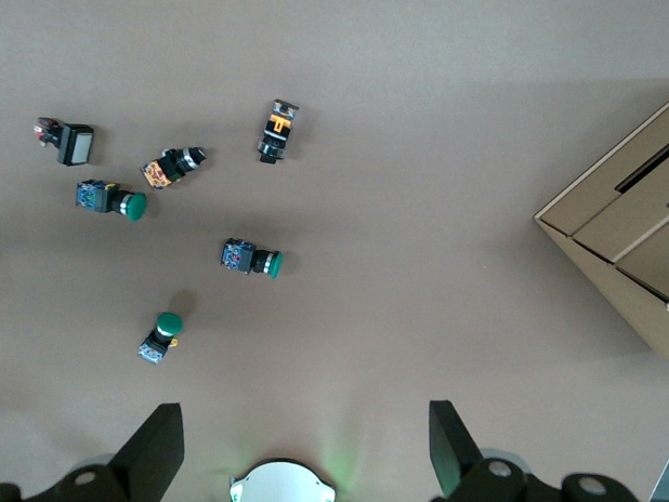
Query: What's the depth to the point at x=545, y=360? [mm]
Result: 650 mm
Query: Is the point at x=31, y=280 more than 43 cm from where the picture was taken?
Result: Yes
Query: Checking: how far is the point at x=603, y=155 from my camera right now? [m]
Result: 0.534 m
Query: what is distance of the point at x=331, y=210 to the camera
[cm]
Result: 56.6 cm
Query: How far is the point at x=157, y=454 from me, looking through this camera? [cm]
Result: 12.7 cm
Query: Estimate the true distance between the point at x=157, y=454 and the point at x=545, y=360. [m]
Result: 0.659 m
